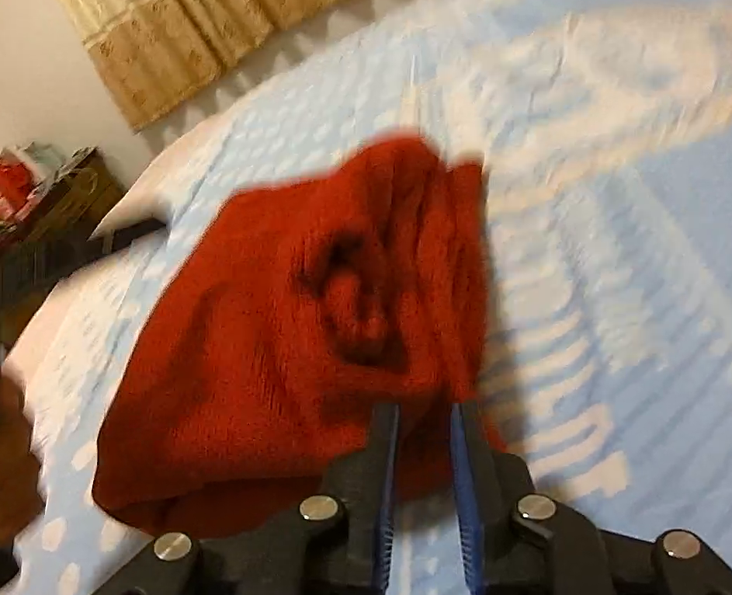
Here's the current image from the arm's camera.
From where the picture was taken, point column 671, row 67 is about 10.5in away.
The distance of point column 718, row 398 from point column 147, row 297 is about 19.8in.
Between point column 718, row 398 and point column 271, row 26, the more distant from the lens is point column 271, row 26.
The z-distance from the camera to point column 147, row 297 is 18.8in.
